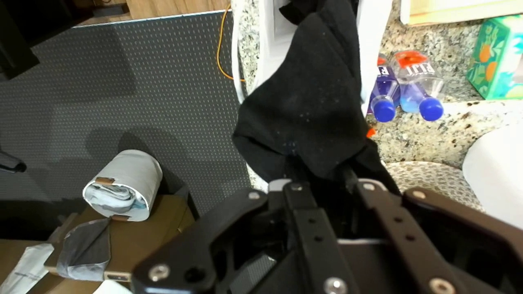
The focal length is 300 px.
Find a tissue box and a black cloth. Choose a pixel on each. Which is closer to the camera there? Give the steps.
Tissue box: at (495, 74), depth: about 48.6 cm
Black cloth: at (302, 123), depth: about 15.7 cm
Compare the depths: 15.7 < 48.6
Answer: black cloth
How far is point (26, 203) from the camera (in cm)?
260.3
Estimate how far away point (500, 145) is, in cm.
49.2
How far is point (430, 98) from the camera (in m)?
0.453
